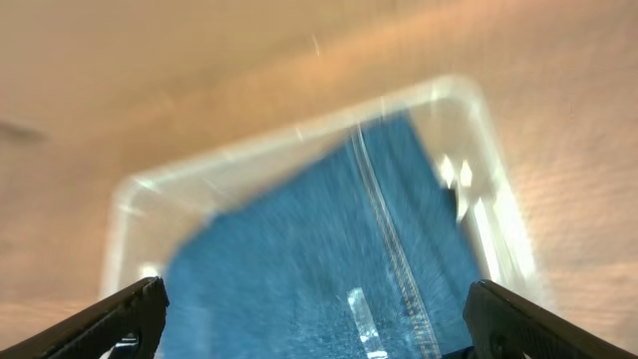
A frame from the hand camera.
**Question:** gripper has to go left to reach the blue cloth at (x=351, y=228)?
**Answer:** No.

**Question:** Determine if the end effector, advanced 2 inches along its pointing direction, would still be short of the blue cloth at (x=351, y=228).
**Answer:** Yes.

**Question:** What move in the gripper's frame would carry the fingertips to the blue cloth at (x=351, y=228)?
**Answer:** Right 1.1 inches, then down 2.9 inches, then forward 5.9 inches.

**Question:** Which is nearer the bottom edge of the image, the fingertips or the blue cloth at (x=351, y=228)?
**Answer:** The fingertips.

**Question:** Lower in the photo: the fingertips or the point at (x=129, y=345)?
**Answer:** The point at (x=129, y=345).

